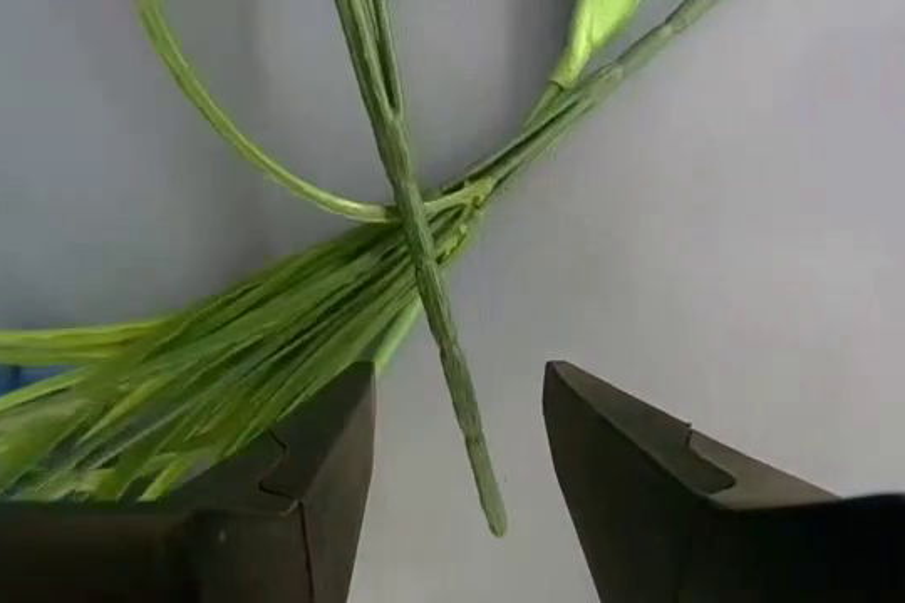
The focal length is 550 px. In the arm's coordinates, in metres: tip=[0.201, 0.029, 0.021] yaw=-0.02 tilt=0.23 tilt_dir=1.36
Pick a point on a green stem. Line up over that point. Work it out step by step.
Green stem: pixel (428, 287)
Going straight down, the gripper lands at: (455, 348)
Offset right in the picture: about -0.007 m
Offset up in the picture: about 0.017 m
Picture right, in the arm's axes = (cos(yaw), sin(yaw)) = (cos(-0.02), sin(-0.02)) = (1.000, -0.020)
Picture up, in the arm's axes = (-sin(yaw), cos(yaw)) = (0.020, 1.000)
Move = offset right * picture right + offset up * picture up = -0.007 * (1.000, -0.020) + 0.017 * (0.020, 1.000) = (-0.007, 0.017) m
Goal = tip + move = (0.201, 0.029) + (-0.007, 0.017) = (0.194, 0.046) m
Distance to move = sqrt((-0.007)^2 + 0.017^2) = 0.018 m
Already lined up (within 0.02 m)? 0.018 < 0.02, so yes
